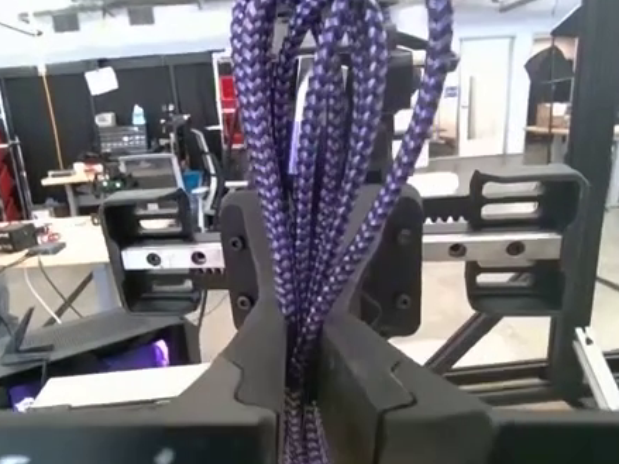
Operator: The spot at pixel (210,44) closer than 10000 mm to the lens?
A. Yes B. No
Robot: A
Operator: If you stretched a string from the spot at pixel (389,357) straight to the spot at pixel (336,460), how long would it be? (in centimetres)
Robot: 2.3 cm.
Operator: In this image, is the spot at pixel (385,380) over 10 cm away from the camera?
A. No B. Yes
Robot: A
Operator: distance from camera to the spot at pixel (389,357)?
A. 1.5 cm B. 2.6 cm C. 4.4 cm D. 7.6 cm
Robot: D
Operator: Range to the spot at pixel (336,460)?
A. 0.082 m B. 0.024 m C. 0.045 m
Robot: A
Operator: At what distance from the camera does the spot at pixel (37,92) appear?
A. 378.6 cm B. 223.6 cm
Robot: A
